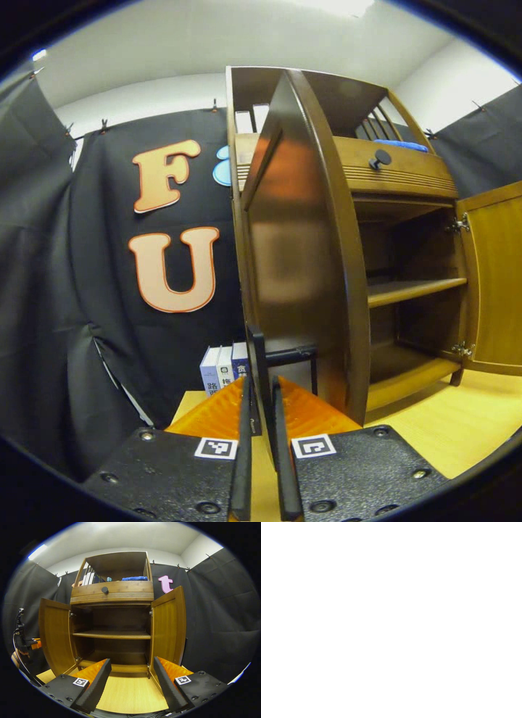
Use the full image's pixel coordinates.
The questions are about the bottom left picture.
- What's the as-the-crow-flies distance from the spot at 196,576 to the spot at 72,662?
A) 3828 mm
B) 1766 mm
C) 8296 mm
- B
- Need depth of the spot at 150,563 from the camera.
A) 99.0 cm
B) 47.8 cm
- A
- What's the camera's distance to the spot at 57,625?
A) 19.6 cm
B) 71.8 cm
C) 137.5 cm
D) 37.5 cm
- D
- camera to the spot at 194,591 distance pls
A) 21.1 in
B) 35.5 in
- B
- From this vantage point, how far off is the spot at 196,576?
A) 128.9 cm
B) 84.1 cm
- B
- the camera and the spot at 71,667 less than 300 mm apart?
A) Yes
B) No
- B
